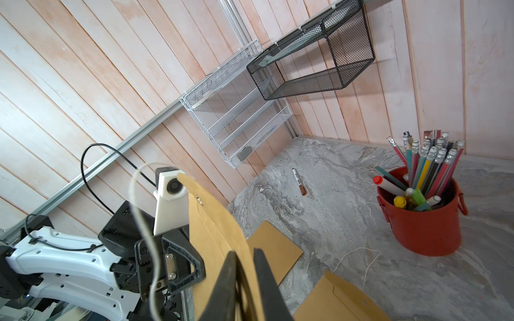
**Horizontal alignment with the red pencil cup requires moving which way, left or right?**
Right

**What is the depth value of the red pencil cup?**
~28.2 centimetres

